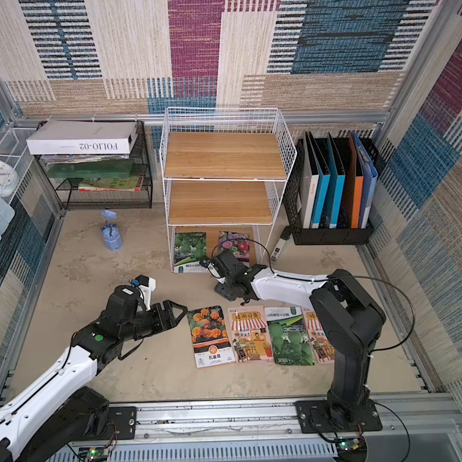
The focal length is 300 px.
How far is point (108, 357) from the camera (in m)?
0.58
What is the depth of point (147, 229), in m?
1.16
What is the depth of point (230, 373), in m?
0.83
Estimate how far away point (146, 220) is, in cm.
118.4
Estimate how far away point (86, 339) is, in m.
0.58
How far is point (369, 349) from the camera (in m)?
0.54
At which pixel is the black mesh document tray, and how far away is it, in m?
(70, 199), 1.143 m
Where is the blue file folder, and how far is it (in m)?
(369, 174), 0.881 m
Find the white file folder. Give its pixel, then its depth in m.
(311, 178), 0.884 m
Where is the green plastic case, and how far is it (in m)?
(120, 169), 1.016 m
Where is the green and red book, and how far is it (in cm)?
(134, 184), 102.2 cm
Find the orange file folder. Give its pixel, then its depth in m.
(356, 207), 0.988 m
